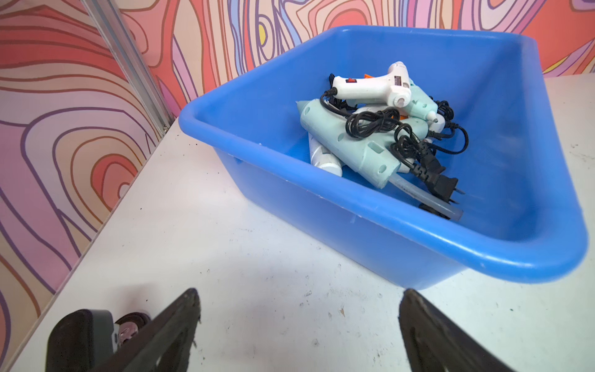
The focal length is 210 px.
sideways move needed to align with the blue storage box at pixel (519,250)?

9.8 centimetres to the right

How much more must the gripper move forward for its fingers to be level with the hot melt glue gun?

around 25.4 centimetres

How big is the sideways gap from the hand to the hot melt glue gun, and which way?

12.2 centimetres to the right

Give the along-axis distance from the fingertip plane to the blue storage box.

around 0.7 centimetres

